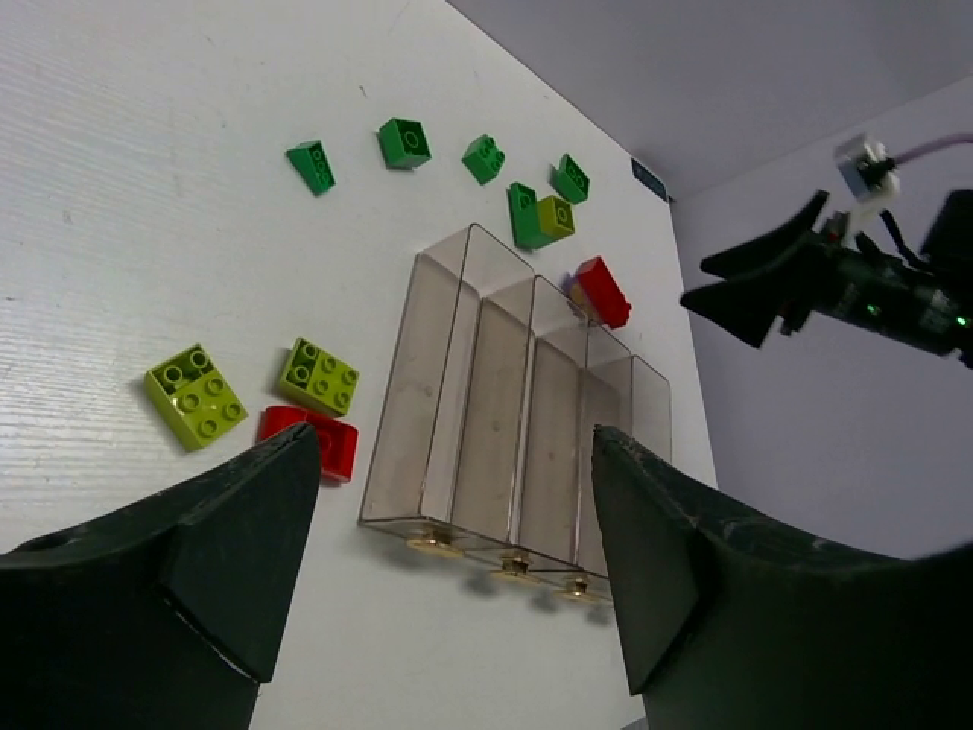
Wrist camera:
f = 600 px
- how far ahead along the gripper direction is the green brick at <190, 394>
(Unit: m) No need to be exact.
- 0.10 meters.
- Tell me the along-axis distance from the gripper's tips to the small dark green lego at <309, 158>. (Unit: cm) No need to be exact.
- 28 centimeters.
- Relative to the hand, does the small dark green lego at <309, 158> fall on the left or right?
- Left.
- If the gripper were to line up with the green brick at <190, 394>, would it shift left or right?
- Left.
